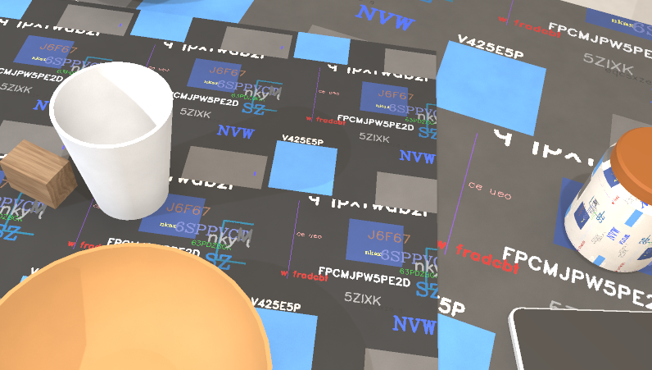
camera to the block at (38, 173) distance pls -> Approx. 0.523 meters
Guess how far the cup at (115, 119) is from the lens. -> Approx. 0.537 meters
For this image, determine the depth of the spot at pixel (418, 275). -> Approx. 0.538 meters
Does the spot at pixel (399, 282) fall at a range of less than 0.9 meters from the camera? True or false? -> True
